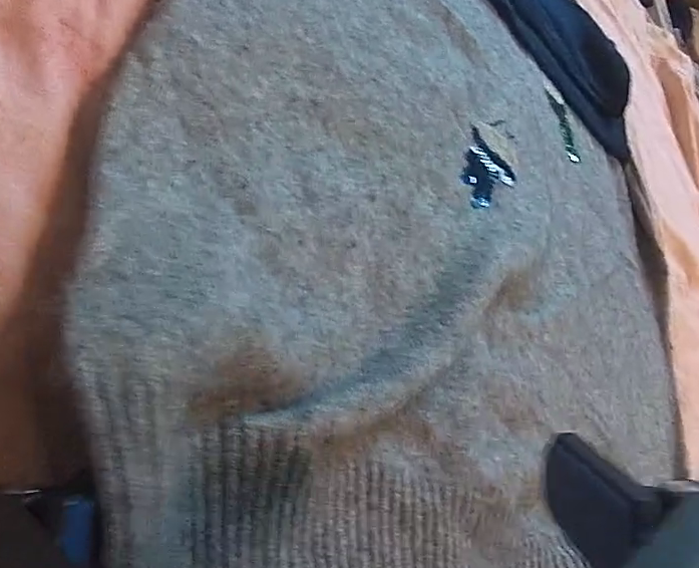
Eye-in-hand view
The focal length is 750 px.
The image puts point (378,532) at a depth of 184 mm.
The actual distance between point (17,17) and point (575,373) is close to 272 mm.
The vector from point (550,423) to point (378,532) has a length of 125 mm.
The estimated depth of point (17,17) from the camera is 152 mm.
